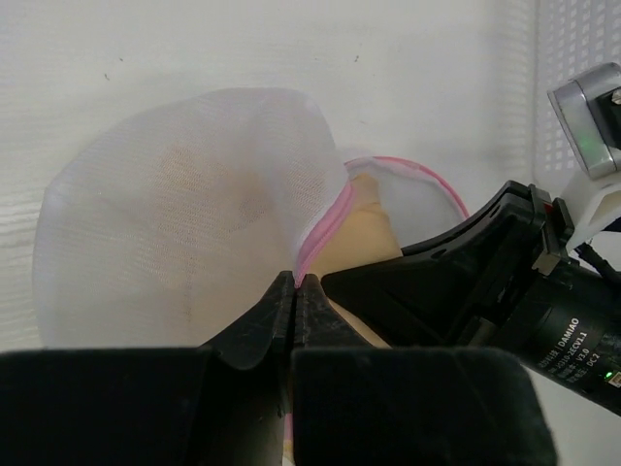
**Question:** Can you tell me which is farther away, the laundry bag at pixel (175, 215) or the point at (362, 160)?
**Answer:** the point at (362, 160)

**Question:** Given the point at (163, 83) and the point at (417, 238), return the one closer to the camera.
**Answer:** the point at (163, 83)

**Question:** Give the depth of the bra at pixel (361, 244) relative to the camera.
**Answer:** roughly 21.5cm

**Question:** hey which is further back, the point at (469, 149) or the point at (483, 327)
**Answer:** the point at (469, 149)

